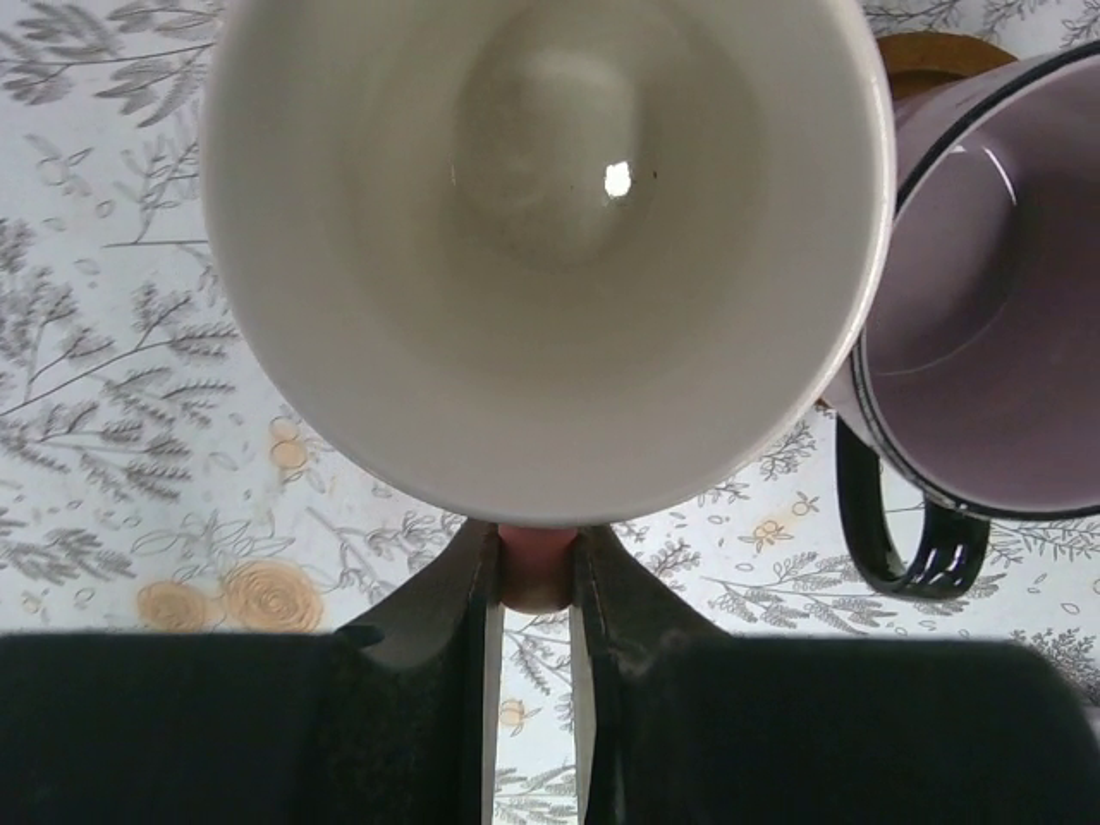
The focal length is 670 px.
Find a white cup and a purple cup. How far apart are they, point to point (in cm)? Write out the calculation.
White cup: at (547, 253), depth ~ 12.4 cm
Purple cup: at (968, 385), depth ~ 18.8 cm
Offset in the image plane ~ 12.1 cm
Depth offset = 18.8 - 12.4 = 6.4 cm
Distance = sqrt(offset in the image plane**2 + depth offset**2) = sqrt(12.1**2 + 6.4**2) = 13.7 cm
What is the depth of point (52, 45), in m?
0.193
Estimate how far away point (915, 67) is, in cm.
18.0
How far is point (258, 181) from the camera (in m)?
0.079
